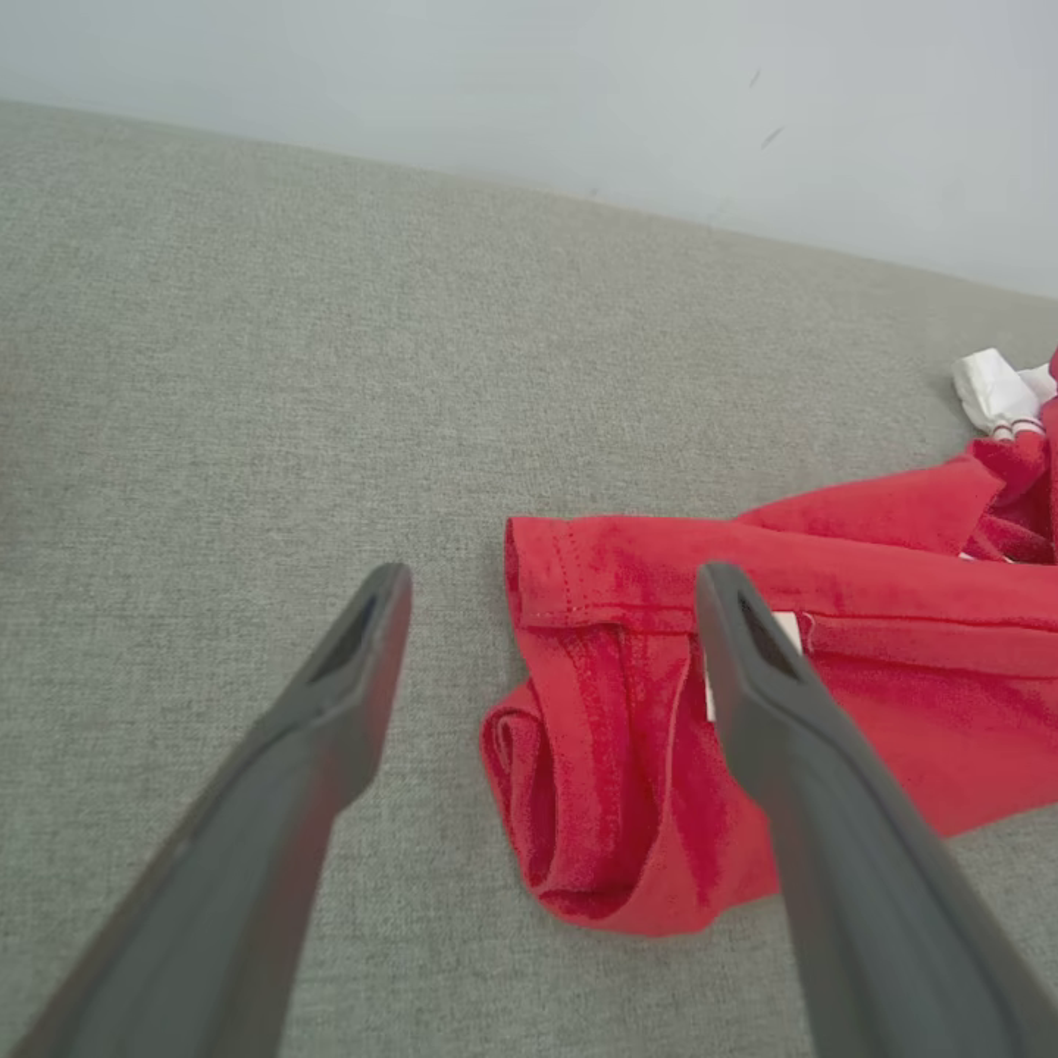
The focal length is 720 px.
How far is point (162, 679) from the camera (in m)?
0.169
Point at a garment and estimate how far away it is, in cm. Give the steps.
Position in the image: (1016, 585)
Opposite edges: (842, 485), (964, 829)
Size in the image = √((964 - 842)² + (829 - 485)²) = 365 px
True size ≈ 10.6 cm
Depth = focal length × true size / size in the image = 720 × 10.6 / 365 = 20.9 cm
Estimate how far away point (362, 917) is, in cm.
15.5
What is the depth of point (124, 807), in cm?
15.3
